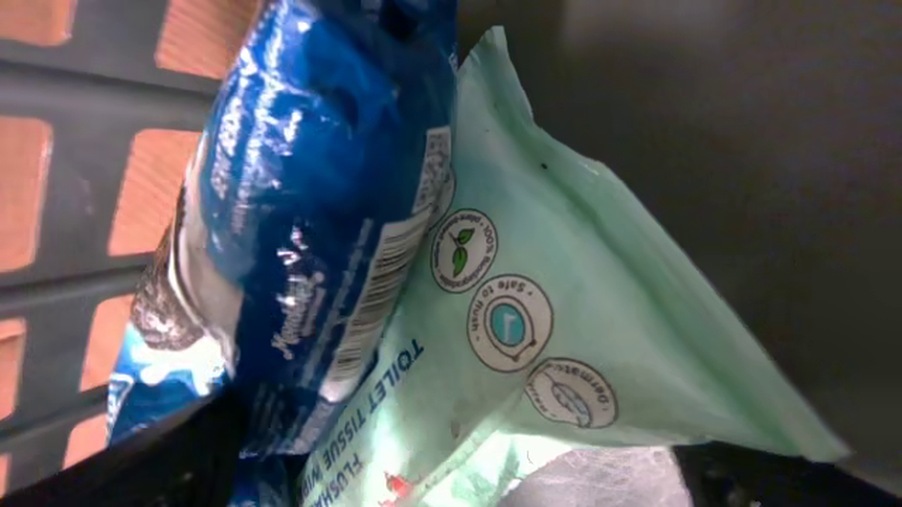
If this photo were printed on thin paper and held up to a light, would the blue pack located at x=274, y=279 look to the left or right of the teal pack located at x=568, y=344 when seen from the back?
Answer: Right.
Is it accurate to tell a viewer of this photo that the blue pack located at x=274, y=279 sits on the right side of the teal pack located at x=568, y=344?
Answer: No.
